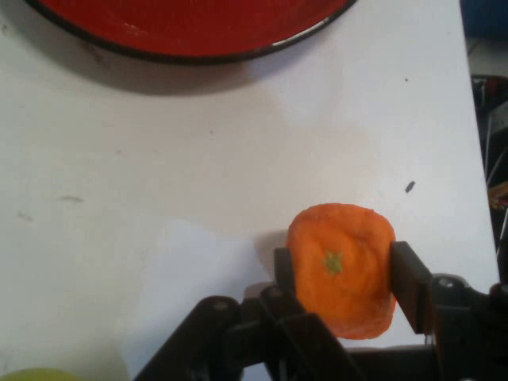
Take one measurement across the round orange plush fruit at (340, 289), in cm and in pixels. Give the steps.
True size ≈ 5.3 cm
Endpoints: (339, 203), (341, 337)
Size in the image = √((341 - 339)² + (337 - 203)²) = 134 px
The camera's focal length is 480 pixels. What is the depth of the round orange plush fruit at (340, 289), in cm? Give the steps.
Depth = focal length · true size / size in the image = 480 · 5.3 / 134 = 19.0 cm
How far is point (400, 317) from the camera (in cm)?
26.4
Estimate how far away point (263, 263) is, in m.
0.263
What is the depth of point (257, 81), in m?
0.283
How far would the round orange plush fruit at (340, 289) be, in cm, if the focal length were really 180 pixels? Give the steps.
Depth = focal length · true size / size in the image = 180 · 5.3 / 134 = 7.1 cm
